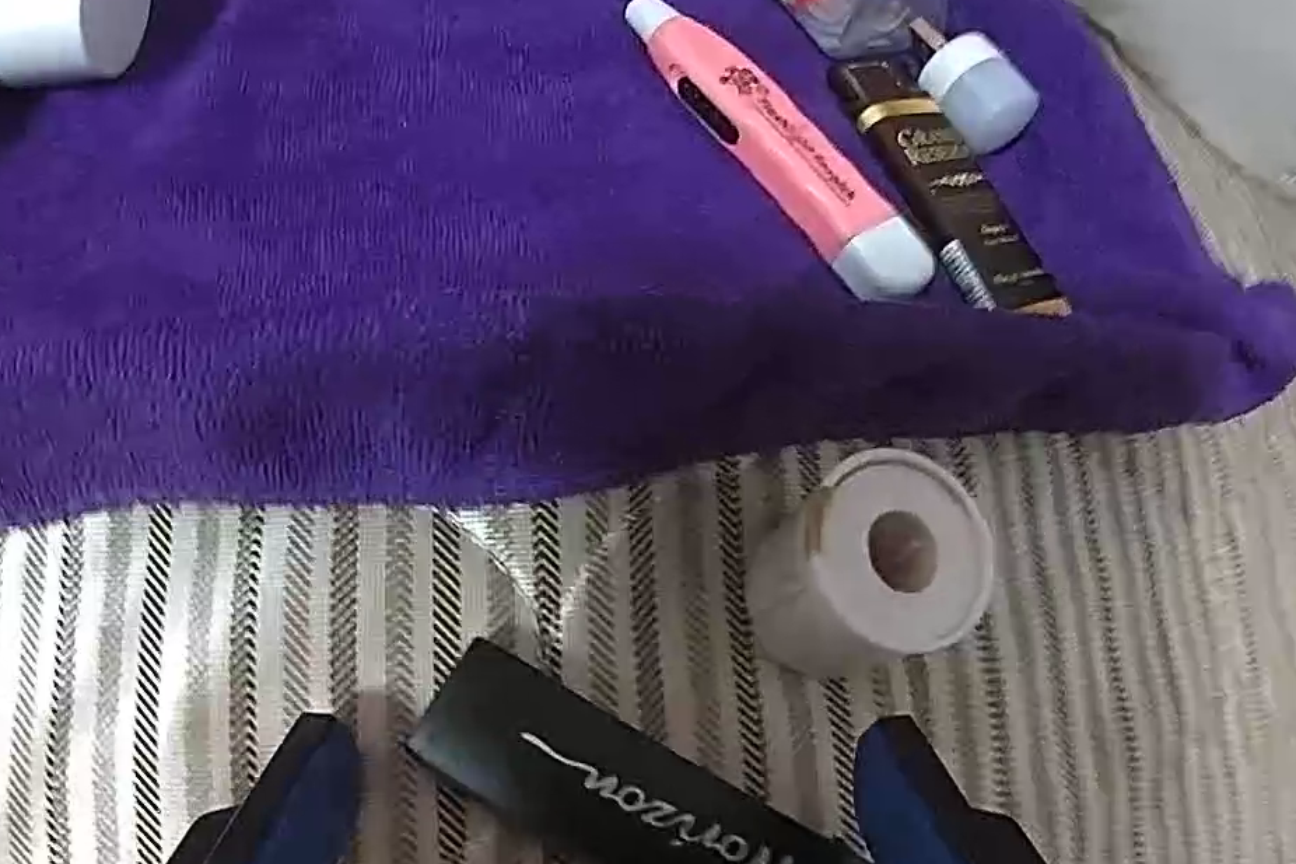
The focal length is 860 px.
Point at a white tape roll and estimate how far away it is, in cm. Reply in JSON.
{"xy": [879, 567], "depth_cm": 12.1}
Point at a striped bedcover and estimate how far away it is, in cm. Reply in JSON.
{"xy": [1267, 674], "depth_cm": 15.3}
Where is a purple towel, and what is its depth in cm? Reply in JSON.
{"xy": [389, 226], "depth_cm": 14.6}
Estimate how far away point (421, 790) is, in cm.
12.0
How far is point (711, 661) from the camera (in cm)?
13.5
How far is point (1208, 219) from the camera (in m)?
0.205
